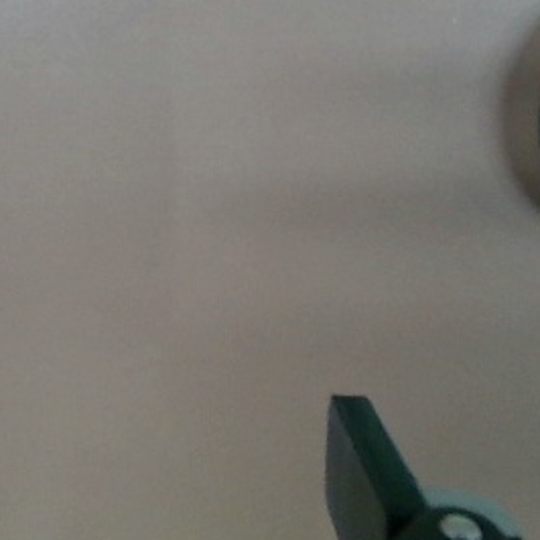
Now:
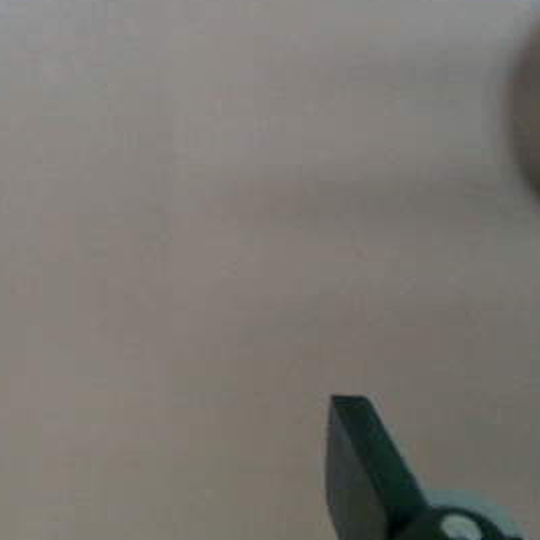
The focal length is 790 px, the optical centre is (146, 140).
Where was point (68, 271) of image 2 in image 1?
[72, 268]
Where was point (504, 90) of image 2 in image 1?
[496, 95]
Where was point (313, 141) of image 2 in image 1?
[311, 143]
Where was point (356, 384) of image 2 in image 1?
[355, 385]
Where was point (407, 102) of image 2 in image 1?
[402, 106]
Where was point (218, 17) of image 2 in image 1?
[219, 22]
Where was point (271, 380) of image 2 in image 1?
[269, 376]
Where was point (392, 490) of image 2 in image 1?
on the gripper
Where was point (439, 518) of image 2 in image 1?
on the gripper
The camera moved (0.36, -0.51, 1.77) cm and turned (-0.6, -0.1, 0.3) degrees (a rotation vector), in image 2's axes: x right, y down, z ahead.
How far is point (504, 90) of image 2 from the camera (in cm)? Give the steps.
Same point in image 1: (496, 95)
Lens distortion: small
Without the rotation = (496, 95) rotated by (0.6, 0.1, -0.3) degrees = (498, 85)
Disparity in x = 498 − 504 = -6 px, too small to triangulate
Estimated depth ≈ 55.7 cm
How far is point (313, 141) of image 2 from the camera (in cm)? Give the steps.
Same point in image 1: (311, 143)
Lens distortion: small
Without the rotation = (311, 143) rotated by (0.6, 0.1, -0.3) degrees = (312, 134)
Disparity in y = 134 − 141 = -7 px, too small to triangulate
Estimated depth ≈ 57.1 cm
